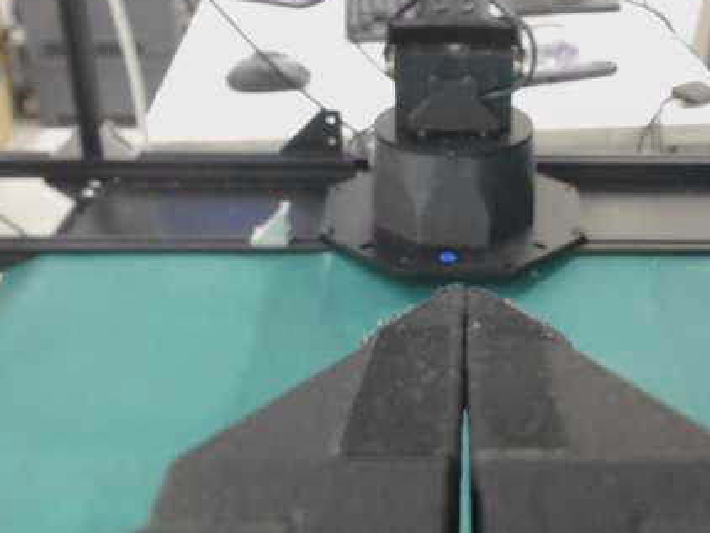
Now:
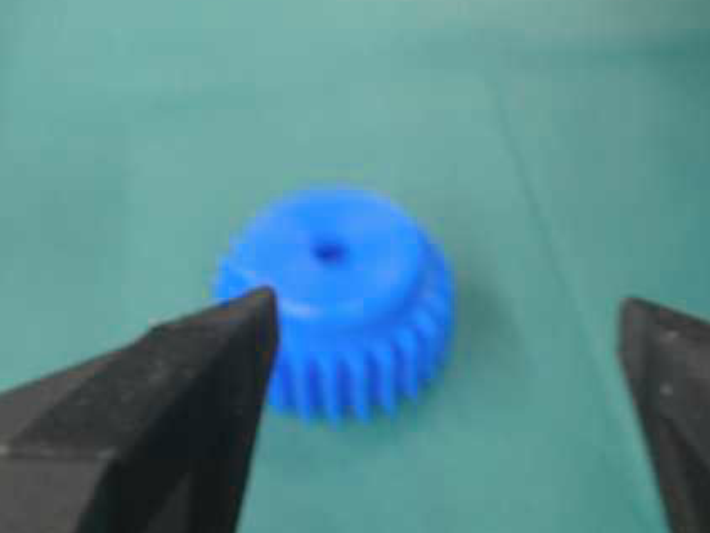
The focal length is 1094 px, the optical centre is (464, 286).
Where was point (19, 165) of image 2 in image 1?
hidden
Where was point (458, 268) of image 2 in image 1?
out of view
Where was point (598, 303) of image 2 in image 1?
out of view
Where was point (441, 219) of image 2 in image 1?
out of view
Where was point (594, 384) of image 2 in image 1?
out of view
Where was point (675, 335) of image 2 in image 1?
on the gripper
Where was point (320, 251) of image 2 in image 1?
out of view
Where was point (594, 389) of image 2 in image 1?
out of view
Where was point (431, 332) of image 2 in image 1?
out of view
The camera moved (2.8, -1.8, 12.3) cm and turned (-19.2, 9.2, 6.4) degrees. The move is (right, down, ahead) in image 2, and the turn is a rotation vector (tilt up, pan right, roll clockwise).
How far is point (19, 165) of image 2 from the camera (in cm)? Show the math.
Match in image 1: hidden, so can't triangulate
Depth ≈ 44.7 cm
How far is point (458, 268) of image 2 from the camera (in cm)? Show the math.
Match in image 1: out of view, so can't triangulate
Depth ≈ 41.4 cm
